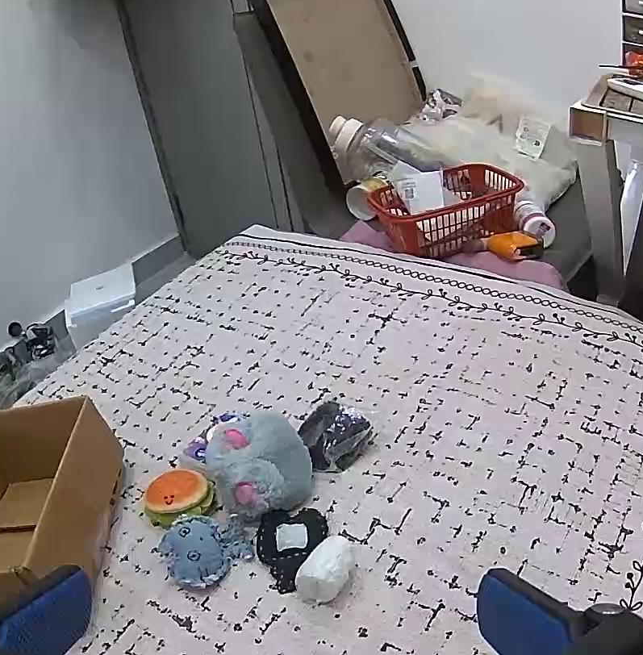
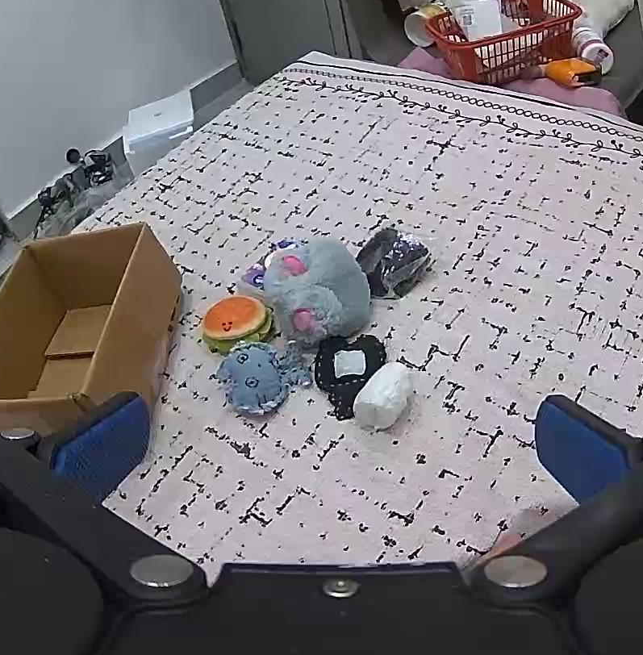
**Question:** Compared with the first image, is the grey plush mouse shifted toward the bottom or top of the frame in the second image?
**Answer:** top

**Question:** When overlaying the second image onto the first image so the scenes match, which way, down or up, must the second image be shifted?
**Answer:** down

